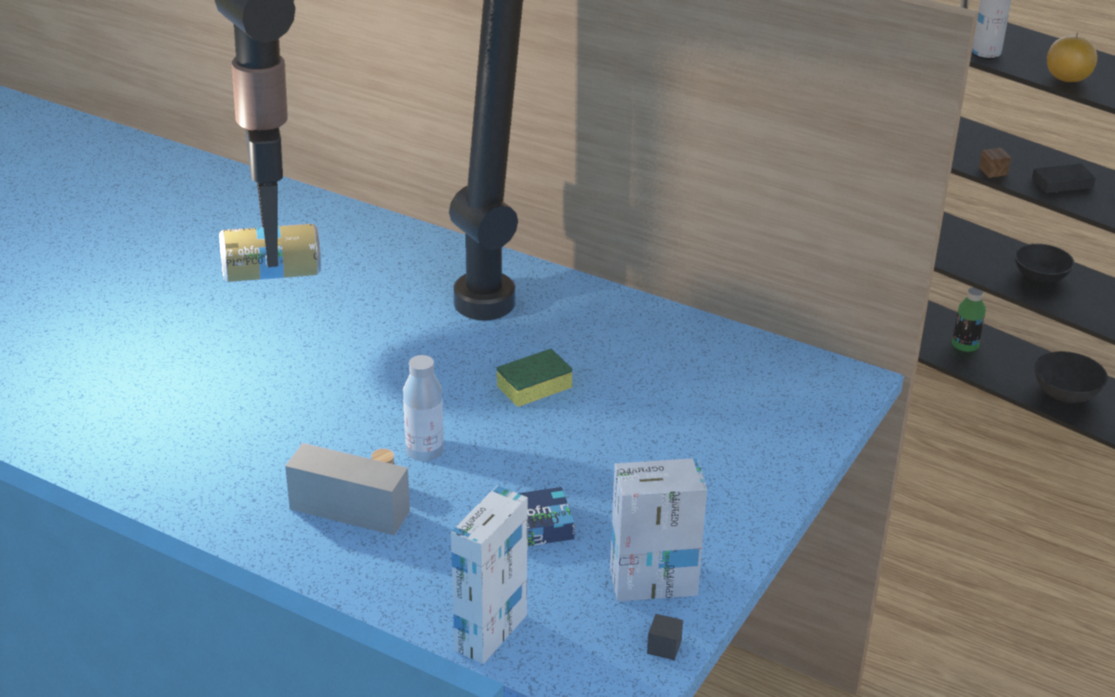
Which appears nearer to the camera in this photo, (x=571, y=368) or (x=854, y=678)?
(x=571, y=368)

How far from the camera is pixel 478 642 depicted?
5.780 ft

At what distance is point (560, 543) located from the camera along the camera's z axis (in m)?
1.939

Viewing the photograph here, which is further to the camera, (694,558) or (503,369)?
(503,369)

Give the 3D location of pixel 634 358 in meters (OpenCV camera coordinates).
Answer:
(0.106, 0.014, 2.250)

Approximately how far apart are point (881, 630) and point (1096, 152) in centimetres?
185.3

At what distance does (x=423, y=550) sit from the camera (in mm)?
1926

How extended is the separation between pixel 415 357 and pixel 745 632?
90.6cm

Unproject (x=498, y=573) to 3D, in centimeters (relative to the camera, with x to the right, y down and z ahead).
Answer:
(-6.2, 23.9, 173.7)

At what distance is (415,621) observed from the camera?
1829 mm

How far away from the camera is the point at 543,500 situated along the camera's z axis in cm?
195.9

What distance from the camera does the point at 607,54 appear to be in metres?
2.211

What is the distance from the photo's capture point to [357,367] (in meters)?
2.223

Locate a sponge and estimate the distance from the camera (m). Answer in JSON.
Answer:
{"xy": [534, 377], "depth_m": 2.154}

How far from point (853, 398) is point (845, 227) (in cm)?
22.8

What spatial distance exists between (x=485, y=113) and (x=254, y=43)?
1.225 ft

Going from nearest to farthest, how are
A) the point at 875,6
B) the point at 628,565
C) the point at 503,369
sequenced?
the point at 628,565
the point at 875,6
the point at 503,369

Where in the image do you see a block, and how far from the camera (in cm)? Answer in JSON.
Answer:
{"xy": [348, 489], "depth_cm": 192.8}

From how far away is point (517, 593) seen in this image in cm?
179.8
